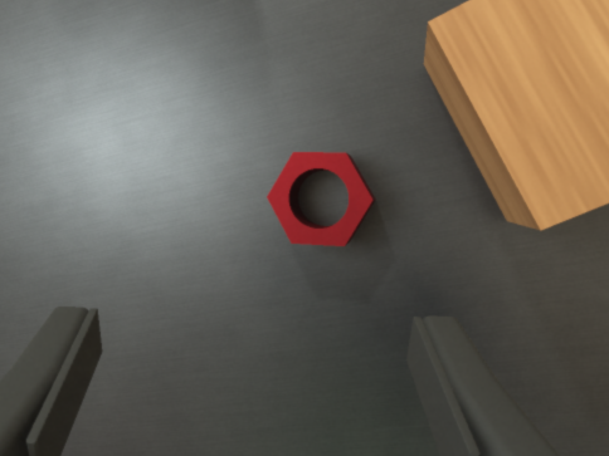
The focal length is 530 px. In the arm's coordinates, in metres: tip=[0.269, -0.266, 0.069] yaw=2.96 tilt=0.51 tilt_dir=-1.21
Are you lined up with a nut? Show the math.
Nut: pixel (291, 205)
Where the gripper would land: (311, 282)
Offset right in the picture ~ -0.005 m
Offset up in the picture ~ 0.030 m
Picture right, in the arm's axes = (cos(yaw), sin(yaw)) = (cos(2.96), sin(2.96)) = (-0.984, 0.181)
Picture up, in the arm's axes = (-sin(yaw), cos(yaw)) = (-0.181, -0.984)
Move = offset right * picture right + offset up * picture up = -0.005 * (-0.984, 0.181) + 0.030 * (-0.181, -0.984) = (-0.001, -0.030) m
Target = tip + move = (0.269, -0.266) + (-0.001, -0.030) = (0.268, -0.296) m
Distance to move = sqrt((-0.001)**2 + (-0.030)**2) = 0.030 m
Lined up (within 0.02 m)? 0.030 >= 0.02, so no
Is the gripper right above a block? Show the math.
Block: pixel (550, 88)
Where the gripper would land: (311, 282)
Offset right in the picture ~ 0.069 m
Offset up in the picture ~ 0.062 m
Picture right, in the arm's axes = (cos(yaw), sin(yaw)) = (cos(2.96), sin(2.96)) = (-0.984, 0.181)
Picture up, in the arm's axes = (-sin(yaw), cos(yaw)) = (-0.181, -0.984)
Move = offset right * picture right + offset up * picture up = 0.069 * (-0.984, 0.181) + 0.062 * (-0.181, -0.984) = (-0.079, -0.049) m
Target = tip + move = (0.269, -0.266) + (-0.079, -0.049) = (0.190, -0.315) m
Distance to move = sqrt((-0.079)**2 + (-0.049)**2) = 0.093 m
Lined up (within 0.02 m)? 0.093 >= 0.02, so no
